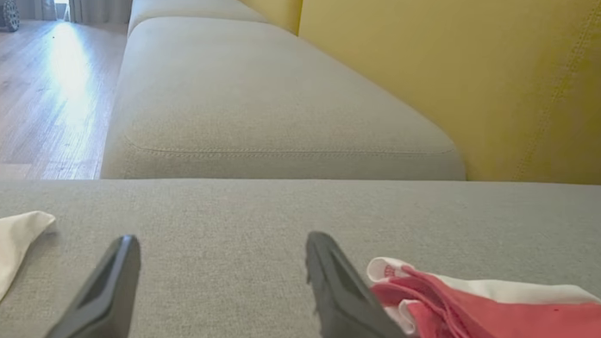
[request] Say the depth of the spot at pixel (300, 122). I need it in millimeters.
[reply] Close to 660 mm.
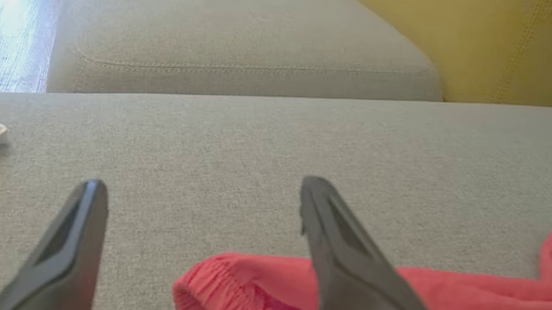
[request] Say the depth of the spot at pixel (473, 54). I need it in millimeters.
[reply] Close to 769 mm.
